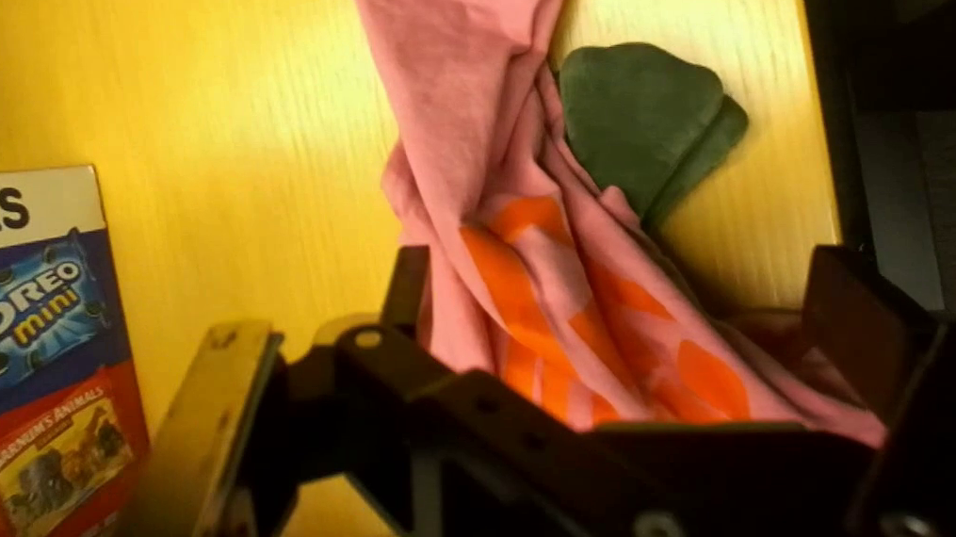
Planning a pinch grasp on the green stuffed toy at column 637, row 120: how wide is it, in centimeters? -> 7.8 cm
